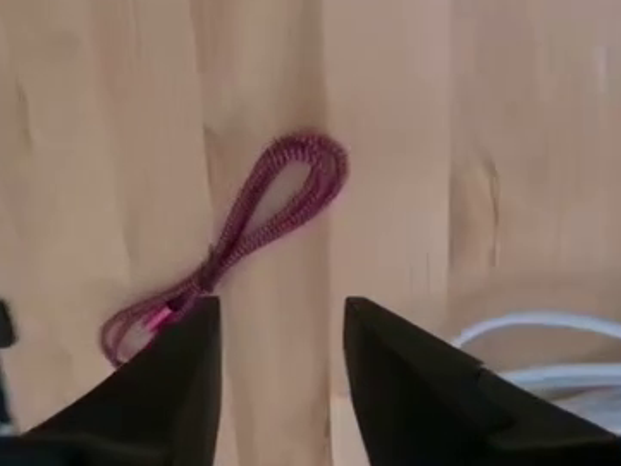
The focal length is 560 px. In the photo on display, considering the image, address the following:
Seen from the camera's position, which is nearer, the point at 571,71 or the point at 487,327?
the point at 571,71

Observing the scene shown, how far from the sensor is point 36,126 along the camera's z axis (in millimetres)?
233

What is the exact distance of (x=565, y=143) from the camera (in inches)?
7.00

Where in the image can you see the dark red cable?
(239, 245)

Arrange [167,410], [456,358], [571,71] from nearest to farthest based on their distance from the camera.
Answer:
[167,410], [456,358], [571,71]

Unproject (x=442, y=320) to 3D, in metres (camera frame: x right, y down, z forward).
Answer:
(0.046, 0.031, 0.206)

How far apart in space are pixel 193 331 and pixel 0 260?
0.748 ft

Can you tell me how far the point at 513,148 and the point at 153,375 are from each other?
0.484 feet

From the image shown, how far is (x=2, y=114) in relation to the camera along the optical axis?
237 millimetres

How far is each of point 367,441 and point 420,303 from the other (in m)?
0.115

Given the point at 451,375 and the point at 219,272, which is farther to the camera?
the point at 219,272

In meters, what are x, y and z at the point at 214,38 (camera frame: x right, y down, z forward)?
(-0.035, -0.071, 0.198)

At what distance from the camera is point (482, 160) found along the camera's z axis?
0.610 feet

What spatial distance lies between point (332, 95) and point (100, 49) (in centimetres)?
9.8

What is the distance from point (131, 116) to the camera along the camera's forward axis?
218mm

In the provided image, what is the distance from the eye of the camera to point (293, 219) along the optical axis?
0.208 meters

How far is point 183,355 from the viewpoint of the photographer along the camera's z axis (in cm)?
7.5

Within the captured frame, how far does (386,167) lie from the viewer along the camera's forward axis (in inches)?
7.68
